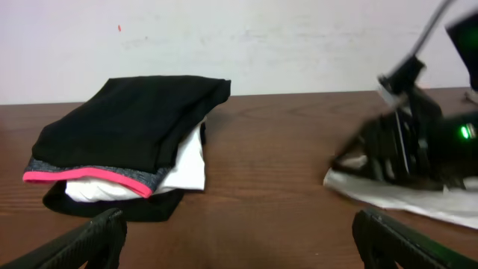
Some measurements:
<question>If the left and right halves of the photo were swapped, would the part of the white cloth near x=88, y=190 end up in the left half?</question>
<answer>no</answer>
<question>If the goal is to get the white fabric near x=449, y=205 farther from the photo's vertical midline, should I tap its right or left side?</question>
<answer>left</answer>
